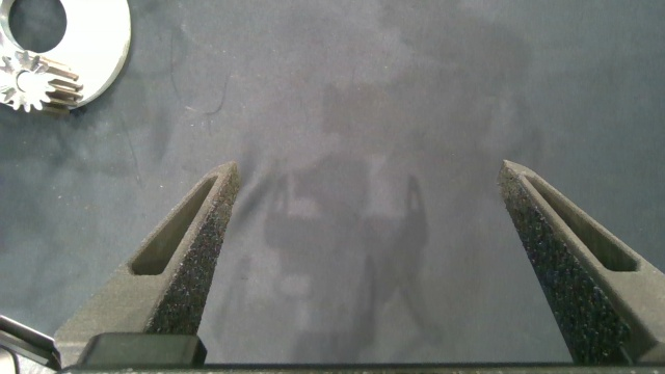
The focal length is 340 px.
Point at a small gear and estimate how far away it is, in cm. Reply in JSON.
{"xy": [37, 83], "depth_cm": 25.3}
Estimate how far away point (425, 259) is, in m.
0.281
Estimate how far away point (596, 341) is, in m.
0.076
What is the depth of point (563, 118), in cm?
27.1
